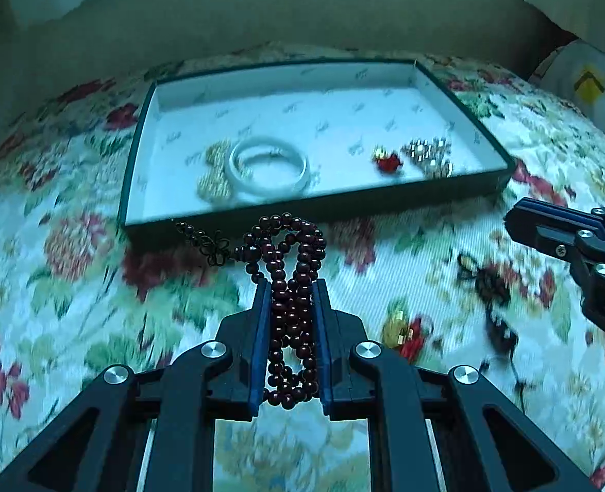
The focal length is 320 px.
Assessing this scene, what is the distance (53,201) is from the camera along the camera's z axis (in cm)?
23.6

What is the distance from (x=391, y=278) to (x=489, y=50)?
73.7cm

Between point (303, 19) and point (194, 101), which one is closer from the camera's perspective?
point (194, 101)

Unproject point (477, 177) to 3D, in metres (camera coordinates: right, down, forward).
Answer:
(0.146, -0.053, 0.230)

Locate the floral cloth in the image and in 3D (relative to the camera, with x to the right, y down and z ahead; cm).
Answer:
(35, 291), at (-21.1, 4.4, 18.5)

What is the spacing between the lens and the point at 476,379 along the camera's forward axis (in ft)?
0.220

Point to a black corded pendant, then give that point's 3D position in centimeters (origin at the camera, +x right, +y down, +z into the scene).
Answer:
(493,307), at (13.9, 4.8, 19.9)

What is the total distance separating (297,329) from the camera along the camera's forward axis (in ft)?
0.389

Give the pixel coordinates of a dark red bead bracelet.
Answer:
(292, 260)

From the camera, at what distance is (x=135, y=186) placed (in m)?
0.221

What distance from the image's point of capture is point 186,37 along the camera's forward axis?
0.448 meters

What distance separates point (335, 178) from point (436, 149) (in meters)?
0.101

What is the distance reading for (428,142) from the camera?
296mm

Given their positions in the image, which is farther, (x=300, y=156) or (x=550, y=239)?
(x=300, y=156)

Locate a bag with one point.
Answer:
(602, 100)

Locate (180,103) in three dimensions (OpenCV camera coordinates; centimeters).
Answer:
(-14.2, -16.2, 32.0)

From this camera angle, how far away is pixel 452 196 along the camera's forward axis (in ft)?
0.804

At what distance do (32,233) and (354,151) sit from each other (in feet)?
1.033

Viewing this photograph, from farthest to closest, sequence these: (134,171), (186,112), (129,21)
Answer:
(129,21) → (186,112) → (134,171)

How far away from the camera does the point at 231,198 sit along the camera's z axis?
23.9 cm

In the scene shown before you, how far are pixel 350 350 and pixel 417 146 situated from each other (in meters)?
0.242
